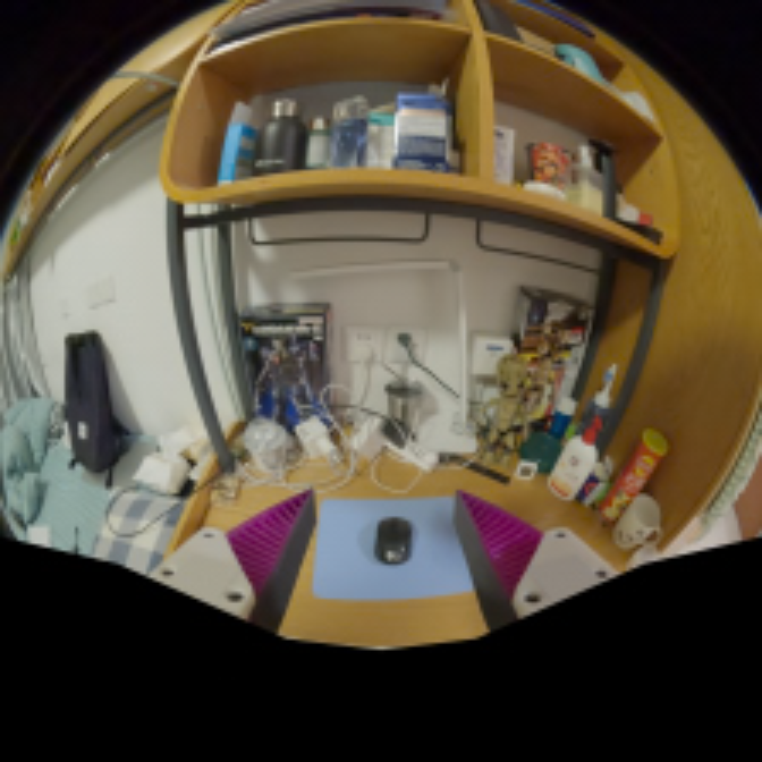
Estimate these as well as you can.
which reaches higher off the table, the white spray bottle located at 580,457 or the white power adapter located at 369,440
The white spray bottle
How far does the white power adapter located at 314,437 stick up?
About 6.3 centimeters
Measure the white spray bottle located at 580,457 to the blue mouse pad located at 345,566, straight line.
About 47.9 centimeters
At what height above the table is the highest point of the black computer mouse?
About 5.5 centimeters
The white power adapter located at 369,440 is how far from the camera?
About 61.7 centimeters
